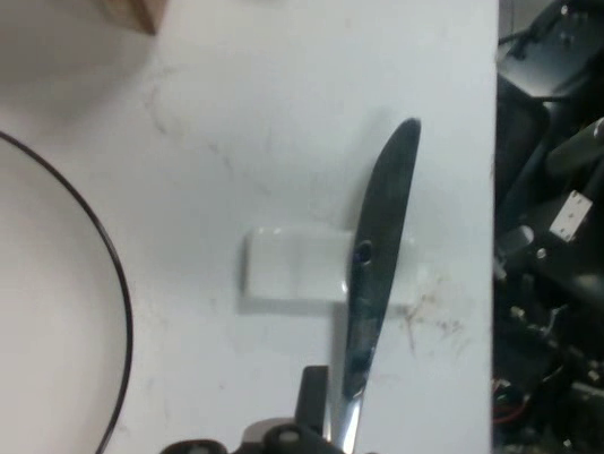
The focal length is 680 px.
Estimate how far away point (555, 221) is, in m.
0.554
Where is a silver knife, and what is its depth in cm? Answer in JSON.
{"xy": [378, 237], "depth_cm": 27.9}
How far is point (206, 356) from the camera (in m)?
0.282
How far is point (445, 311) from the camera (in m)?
0.296
